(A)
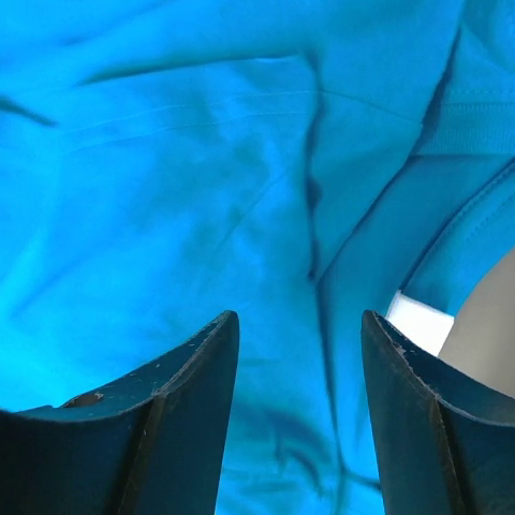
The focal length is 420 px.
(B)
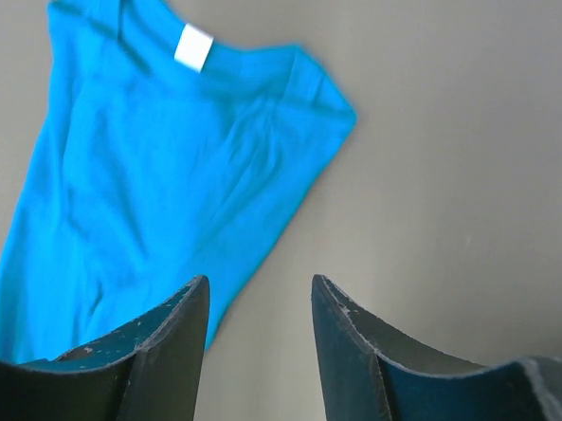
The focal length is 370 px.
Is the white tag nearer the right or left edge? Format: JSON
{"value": "left"}
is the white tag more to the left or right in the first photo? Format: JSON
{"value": "right"}
